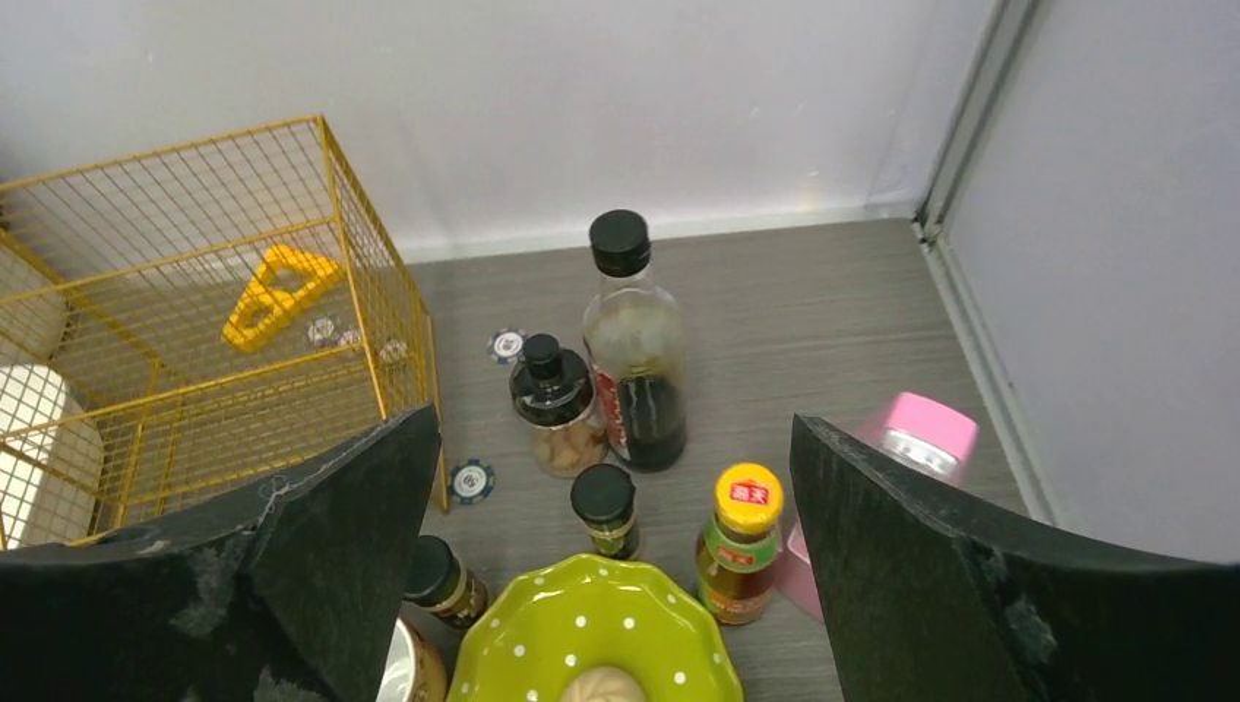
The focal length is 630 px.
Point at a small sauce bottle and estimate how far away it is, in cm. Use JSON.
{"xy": [445, 588], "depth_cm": 38.8}
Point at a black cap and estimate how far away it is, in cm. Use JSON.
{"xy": [617, 230], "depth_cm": 32.8}
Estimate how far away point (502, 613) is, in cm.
44.9
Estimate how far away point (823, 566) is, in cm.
12.4
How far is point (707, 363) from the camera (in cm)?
57.4
